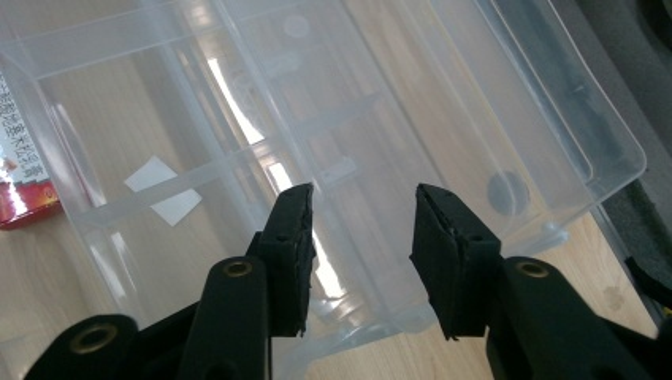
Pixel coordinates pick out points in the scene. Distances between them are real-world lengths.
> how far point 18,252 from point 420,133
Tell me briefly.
The Euclidean distance from point 18,252 to point 420,133 measures 34 cm.
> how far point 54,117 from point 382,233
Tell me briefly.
The Euclidean distance from point 54,117 to point 382,233 measures 28 cm.
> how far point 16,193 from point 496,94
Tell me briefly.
The Euclidean distance from point 16,193 to point 496,94 measures 43 cm.
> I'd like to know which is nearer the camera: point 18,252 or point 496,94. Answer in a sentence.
For point 18,252 versus point 496,94, closer to the camera is point 18,252.
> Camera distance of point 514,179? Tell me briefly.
Along the camera's viewing axis, point 514,179 is 36 cm out.
